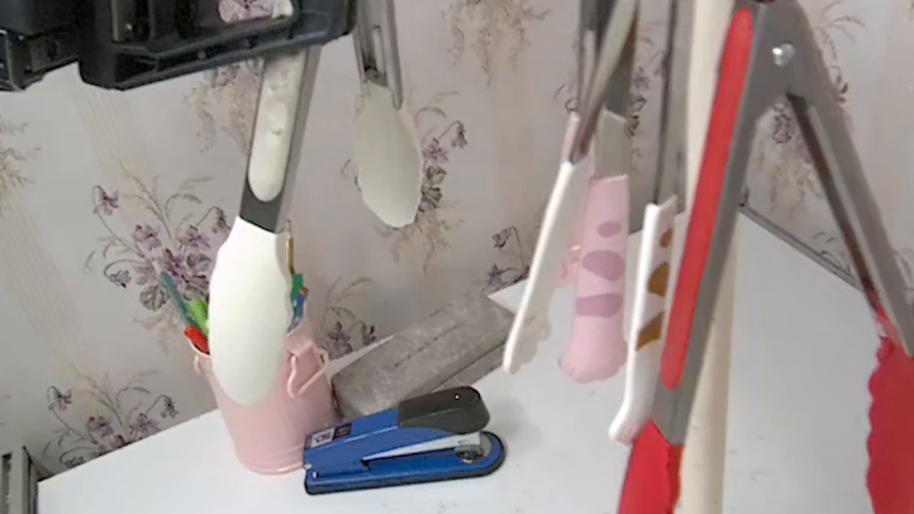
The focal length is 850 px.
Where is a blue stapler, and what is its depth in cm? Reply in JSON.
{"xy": [420, 442], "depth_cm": 64.4}
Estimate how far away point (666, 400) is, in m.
0.305
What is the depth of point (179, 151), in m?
0.711
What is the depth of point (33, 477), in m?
0.767
